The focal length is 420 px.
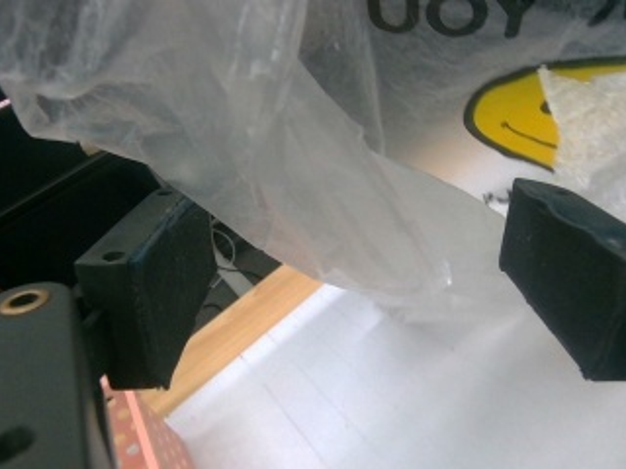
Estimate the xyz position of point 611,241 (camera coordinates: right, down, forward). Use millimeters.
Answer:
(51, 1, 69)

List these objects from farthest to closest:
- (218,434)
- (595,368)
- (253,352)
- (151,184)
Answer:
(151,184) → (253,352) → (218,434) → (595,368)

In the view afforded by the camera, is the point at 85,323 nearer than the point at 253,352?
Yes

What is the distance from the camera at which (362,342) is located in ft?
1.149

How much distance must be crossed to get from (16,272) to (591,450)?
73.83 inches

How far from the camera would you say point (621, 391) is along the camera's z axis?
239mm

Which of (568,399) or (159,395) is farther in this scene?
(159,395)

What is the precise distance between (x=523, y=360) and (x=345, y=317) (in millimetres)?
153

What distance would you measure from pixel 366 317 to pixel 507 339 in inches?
4.66

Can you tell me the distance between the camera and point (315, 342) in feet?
1.217

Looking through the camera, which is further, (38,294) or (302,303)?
(302,303)

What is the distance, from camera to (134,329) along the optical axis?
0.077m

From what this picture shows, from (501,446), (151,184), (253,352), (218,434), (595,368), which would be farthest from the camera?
(151,184)

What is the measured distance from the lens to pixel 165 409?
15.35 inches

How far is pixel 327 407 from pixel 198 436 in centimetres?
11.1

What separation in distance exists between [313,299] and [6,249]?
160.1cm

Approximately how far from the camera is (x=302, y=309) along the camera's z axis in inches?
16.14

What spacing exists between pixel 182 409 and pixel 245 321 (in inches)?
4.24

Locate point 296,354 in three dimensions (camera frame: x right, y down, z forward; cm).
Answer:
(-1.4, 10.5, 36.9)

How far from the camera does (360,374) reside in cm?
32.8

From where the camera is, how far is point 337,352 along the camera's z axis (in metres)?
0.353

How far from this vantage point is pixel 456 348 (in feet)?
1.013

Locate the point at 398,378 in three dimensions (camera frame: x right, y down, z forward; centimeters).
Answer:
(6.3, 10.7, 31.1)
